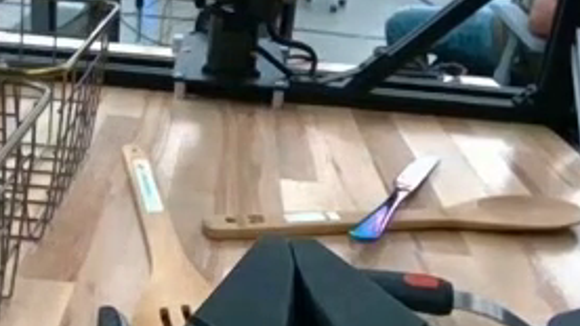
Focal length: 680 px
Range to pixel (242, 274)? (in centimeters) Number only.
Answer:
8.9
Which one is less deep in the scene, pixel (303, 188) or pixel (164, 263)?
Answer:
pixel (164, 263)
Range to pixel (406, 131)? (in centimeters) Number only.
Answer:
75.9
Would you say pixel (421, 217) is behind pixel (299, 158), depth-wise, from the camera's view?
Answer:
nope
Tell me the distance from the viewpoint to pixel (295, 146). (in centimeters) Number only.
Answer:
67.6
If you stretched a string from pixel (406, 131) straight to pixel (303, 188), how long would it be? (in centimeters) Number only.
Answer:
21.5
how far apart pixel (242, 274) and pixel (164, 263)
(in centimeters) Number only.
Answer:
35.4
